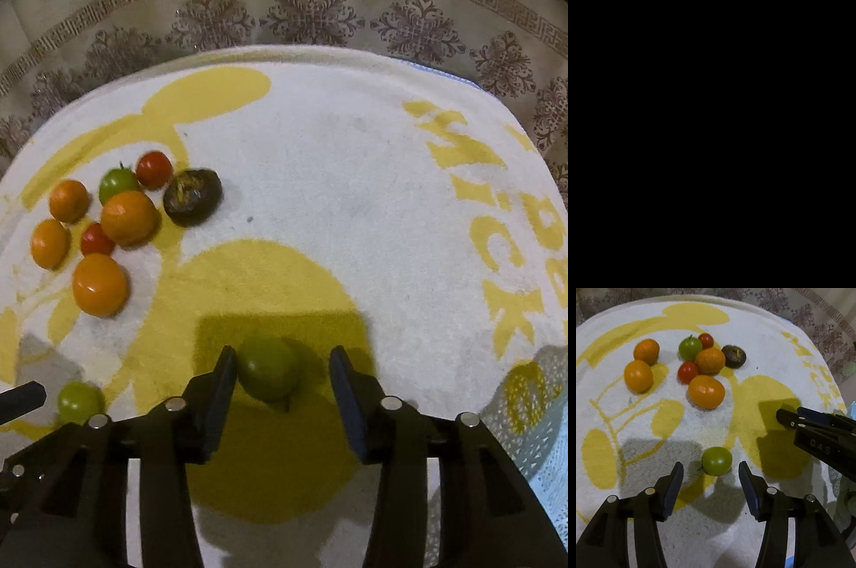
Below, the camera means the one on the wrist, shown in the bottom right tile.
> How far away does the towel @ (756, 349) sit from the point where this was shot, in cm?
~21.2 centimeters
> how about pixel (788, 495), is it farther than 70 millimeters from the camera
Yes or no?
yes
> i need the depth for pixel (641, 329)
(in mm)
~173 millimeters
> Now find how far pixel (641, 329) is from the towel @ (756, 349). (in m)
~0.218 meters
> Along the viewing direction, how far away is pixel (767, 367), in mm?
~204 millimeters
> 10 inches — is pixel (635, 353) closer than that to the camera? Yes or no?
yes
